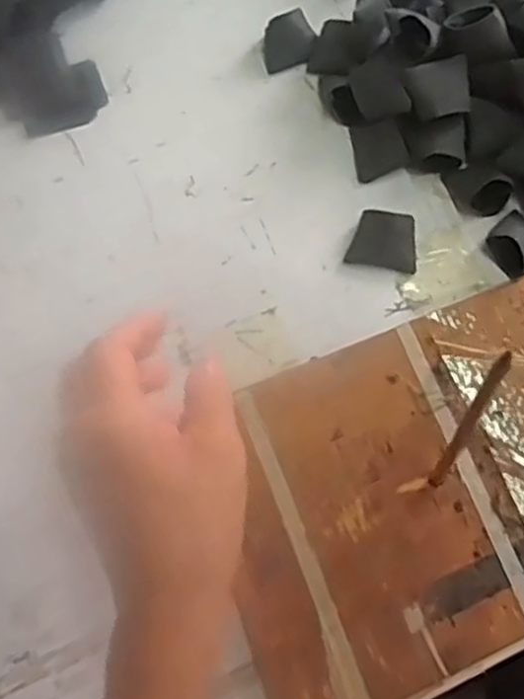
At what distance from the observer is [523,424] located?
0.419 metres

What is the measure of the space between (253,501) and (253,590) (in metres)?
0.044

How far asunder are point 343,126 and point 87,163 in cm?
17.4

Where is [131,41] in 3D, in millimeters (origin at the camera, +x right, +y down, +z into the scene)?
(-93, -223, 533)

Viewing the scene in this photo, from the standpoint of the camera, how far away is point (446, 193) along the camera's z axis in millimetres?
477

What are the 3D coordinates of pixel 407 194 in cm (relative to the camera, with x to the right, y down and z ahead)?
(9.7, -10.4, 48.1)

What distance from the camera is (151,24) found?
537 millimetres

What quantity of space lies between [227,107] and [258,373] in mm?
194

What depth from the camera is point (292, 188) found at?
49.1 cm

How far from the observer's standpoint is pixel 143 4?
541 millimetres

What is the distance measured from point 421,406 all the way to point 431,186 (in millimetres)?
152

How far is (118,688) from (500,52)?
1.291 ft

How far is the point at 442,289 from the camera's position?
0.461 m

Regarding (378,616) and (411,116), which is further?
(411,116)

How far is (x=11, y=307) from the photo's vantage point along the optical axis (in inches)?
19.19

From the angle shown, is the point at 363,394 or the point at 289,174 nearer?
the point at 363,394

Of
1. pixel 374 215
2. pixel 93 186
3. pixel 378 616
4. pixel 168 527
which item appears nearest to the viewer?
pixel 168 527

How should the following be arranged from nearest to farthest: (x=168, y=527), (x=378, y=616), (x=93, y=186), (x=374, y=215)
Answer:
(x=168, y=527) → (x=378, y=616) → (x=374, y=215) → (x=93, y=186)

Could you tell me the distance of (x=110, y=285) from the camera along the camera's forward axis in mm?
483

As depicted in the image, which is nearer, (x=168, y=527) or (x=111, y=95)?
(x=168, y=527)

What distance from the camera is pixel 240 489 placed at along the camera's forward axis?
0.310 meters

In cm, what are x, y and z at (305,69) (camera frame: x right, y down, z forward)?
(3.1, -20.1, 51.5)

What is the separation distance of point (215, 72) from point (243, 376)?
22.4 cm
